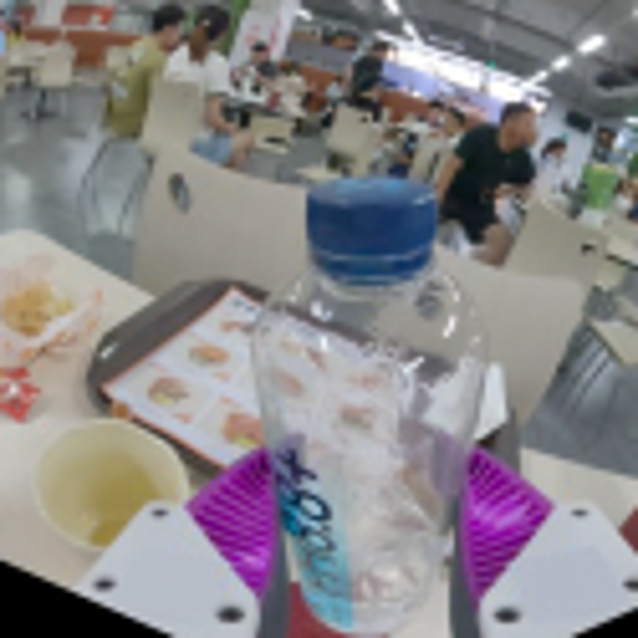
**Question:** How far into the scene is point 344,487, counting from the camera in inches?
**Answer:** approx. 3.9 in

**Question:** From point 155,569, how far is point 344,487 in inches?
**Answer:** approx. 1.9 in

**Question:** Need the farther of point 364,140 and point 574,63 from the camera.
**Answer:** point 574,63

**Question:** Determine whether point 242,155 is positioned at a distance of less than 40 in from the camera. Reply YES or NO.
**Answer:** NO

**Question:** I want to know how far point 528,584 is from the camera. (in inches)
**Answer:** approx. 2.6 in

